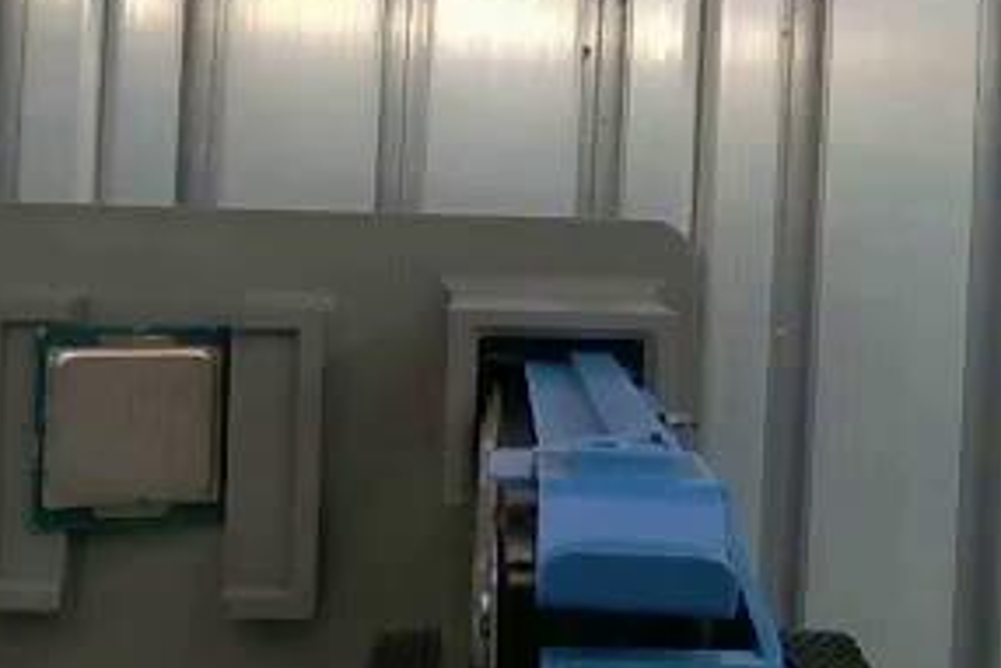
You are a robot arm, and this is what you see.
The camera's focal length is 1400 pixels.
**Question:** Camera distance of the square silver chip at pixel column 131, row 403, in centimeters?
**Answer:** 25.7

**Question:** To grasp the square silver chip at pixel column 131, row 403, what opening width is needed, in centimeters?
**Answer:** 3.2

